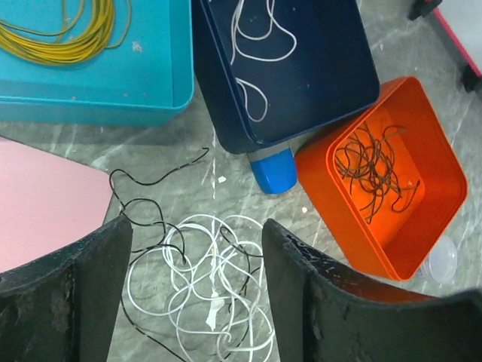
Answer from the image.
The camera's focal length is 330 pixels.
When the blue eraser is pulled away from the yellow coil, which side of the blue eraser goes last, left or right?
left

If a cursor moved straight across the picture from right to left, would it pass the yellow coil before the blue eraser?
no

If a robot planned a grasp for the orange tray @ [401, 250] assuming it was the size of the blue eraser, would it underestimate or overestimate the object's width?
underestimate

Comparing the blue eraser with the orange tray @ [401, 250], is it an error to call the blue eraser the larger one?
yes

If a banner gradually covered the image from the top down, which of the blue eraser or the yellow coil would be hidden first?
the yellow coil

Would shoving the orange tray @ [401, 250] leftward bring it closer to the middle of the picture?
yes

